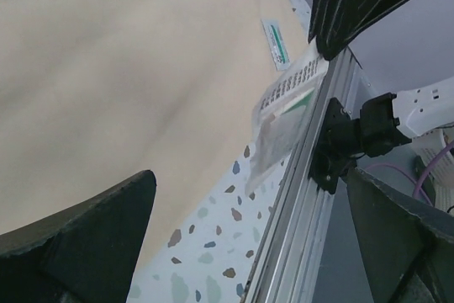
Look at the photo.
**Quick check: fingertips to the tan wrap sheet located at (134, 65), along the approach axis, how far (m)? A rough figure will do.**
0.20 m

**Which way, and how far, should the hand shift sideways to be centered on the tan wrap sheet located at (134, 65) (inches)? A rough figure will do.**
5 in to the left

